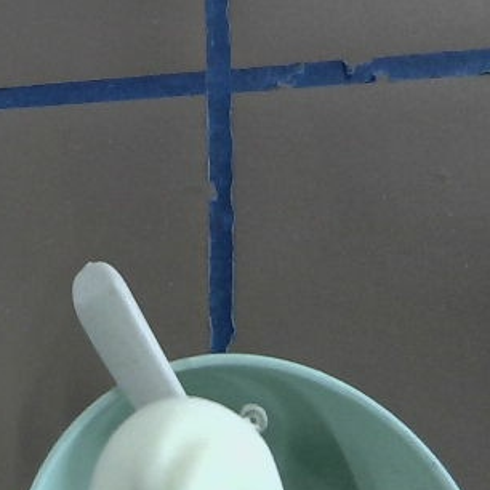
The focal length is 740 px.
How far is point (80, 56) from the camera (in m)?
0.315
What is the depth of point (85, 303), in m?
0.220
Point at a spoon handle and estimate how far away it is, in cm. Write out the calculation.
Position in the image: (111, 317)
Edge pixels: (84, 268), (155, 399)
Size in the image = √((155 − 84)² + (399 − 268)²) = 149 px
Real size ≈ 4.3 cm
Depth = focal length × real size ÷ size in the image = 740 × 4.3 ÷ 149 = 21.4 cm
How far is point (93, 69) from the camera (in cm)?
31.2
